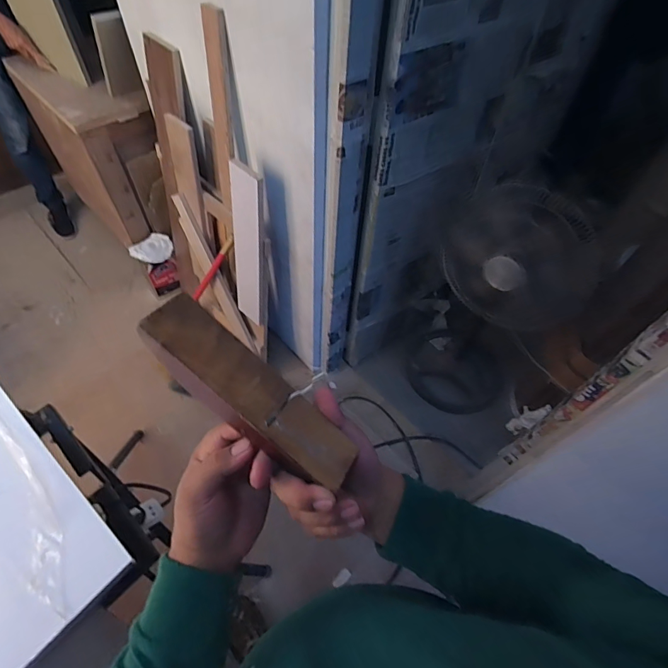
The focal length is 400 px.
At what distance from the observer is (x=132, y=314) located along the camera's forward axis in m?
1.707

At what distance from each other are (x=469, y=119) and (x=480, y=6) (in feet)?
0.836

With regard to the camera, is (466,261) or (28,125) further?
(28,125)

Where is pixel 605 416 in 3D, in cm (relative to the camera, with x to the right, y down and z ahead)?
(50.6, 15.3, 74.2)

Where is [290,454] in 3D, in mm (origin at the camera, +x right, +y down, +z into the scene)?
(-33, 91, 303)

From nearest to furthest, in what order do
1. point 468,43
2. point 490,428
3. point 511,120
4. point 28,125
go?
1. point 468,43
2. point 511,120
3. point 490,428
4. point 28,125

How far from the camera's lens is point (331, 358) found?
157.0cm

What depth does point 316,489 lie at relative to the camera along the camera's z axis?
299mm

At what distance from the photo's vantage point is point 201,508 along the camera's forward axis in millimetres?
310

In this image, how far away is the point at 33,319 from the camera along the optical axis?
5.782ft

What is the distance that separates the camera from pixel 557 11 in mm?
934

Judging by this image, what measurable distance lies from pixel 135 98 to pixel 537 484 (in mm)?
1728

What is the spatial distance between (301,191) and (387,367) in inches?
33.94

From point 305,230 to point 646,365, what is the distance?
822 millimetres

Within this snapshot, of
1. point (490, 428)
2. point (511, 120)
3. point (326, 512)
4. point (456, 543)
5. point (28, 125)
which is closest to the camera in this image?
point (326, 512)

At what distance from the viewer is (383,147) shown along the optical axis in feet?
3.051

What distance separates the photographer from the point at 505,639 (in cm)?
24.9

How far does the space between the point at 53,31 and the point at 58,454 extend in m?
1.414

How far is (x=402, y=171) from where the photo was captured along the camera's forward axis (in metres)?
0.989

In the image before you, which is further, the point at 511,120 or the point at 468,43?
the point at 511,120

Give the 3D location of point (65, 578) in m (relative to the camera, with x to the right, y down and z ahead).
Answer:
(-0.341, 0.310, 0.506)

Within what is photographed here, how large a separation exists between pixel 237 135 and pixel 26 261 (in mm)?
1480

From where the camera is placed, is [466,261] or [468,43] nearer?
[468,43]
